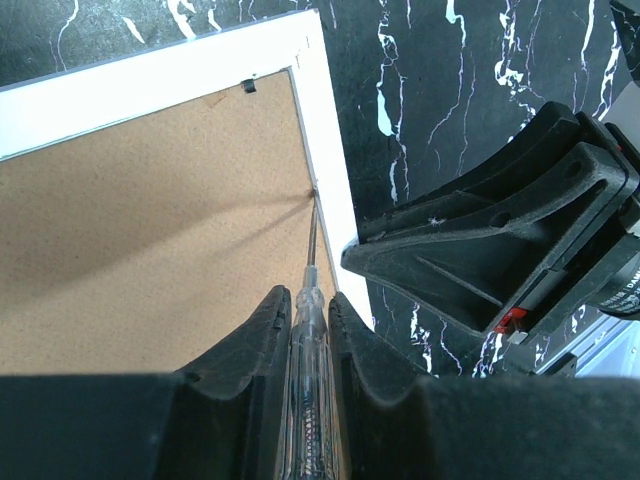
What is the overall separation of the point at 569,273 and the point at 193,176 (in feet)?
0.540

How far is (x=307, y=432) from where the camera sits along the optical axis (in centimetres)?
10.4

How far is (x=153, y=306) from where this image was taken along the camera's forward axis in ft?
0.606

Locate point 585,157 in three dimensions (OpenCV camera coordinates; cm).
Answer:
(10.0, -3.1, 16.3)

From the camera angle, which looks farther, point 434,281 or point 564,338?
point 564,338

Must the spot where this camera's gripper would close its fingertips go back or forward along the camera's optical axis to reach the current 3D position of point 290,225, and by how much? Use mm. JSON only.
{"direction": "forward", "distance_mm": 59}

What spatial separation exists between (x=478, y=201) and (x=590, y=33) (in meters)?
0.215

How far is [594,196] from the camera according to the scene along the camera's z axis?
0.528 feet

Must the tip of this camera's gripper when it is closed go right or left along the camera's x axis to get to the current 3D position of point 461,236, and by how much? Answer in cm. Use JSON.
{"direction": "right", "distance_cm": 6.7}

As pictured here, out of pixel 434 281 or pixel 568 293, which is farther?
pixel 434 281

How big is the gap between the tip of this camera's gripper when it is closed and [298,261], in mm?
71

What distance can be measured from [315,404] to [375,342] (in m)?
0.027

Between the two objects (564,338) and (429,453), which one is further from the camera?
(564,338)

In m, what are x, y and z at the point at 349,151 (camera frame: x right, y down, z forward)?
(0.016, -0.048, 0.238)

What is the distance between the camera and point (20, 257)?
0.494 ft

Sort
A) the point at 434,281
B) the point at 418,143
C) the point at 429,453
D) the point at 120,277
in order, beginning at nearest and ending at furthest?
the point at 429,453 < the point at 120,277 < the point at 434,281 < the point at 418,143

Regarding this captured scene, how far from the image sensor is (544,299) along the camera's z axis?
7.79 inches

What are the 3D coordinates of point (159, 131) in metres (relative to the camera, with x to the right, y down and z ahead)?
(-0.060, -0.041, 0.162)

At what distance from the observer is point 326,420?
10.7 cm

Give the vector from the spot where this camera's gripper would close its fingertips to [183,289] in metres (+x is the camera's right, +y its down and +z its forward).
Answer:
(-0.056, 0.003, 0.040)

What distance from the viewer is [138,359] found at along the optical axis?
0.622 ft

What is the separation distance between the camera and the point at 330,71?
215 mm

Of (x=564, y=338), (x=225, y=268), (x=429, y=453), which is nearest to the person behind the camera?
(x=429, y=453)

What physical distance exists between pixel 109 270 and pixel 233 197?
2.28 inches

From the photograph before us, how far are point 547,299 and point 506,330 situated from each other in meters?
0.026

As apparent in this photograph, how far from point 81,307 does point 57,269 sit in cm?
1.9

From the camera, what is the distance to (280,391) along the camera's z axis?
93 millimetres
